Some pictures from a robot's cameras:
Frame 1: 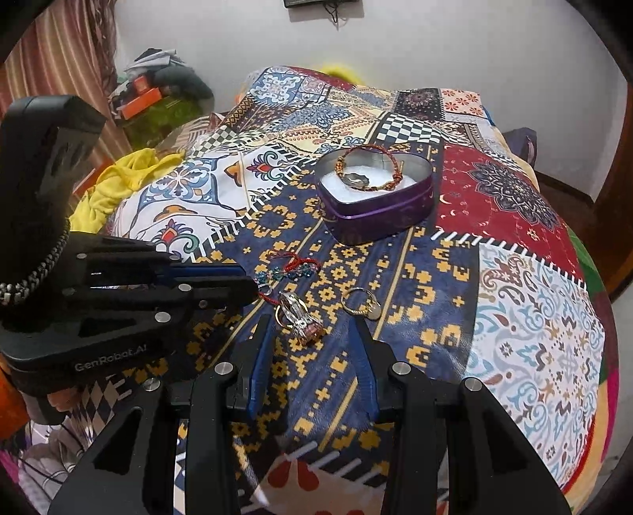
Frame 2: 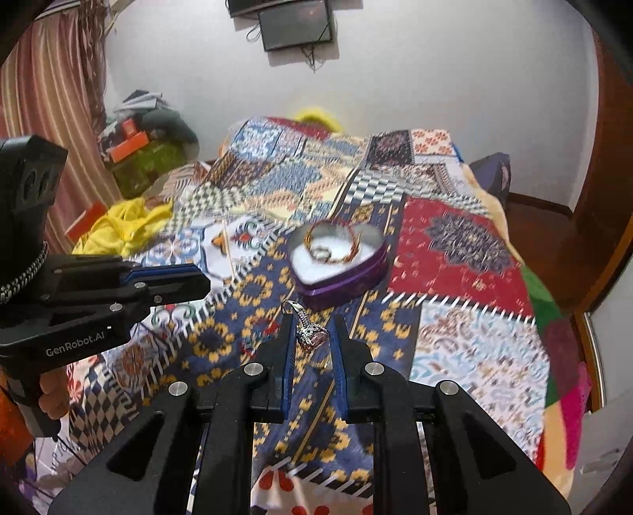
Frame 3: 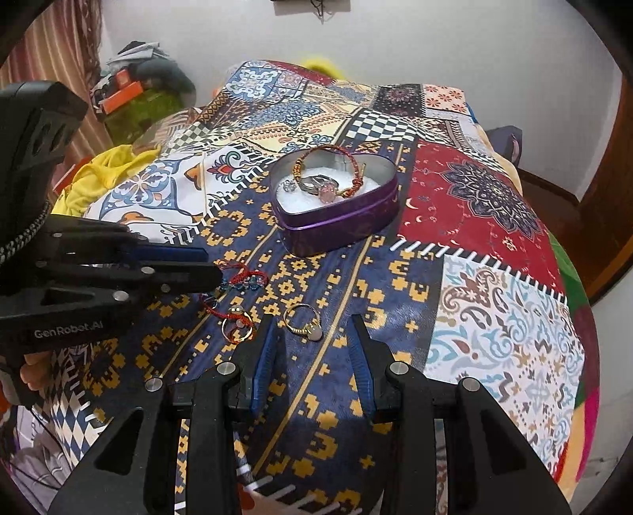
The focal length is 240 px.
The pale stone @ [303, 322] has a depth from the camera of 13.2 cm.
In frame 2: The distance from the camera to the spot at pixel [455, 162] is 54.3 cm.
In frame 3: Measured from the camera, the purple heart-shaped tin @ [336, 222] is 14.7 cm away.
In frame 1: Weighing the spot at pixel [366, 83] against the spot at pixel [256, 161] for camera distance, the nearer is the spot at pixel [256, 161].
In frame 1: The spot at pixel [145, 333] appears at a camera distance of 7.5 cm.
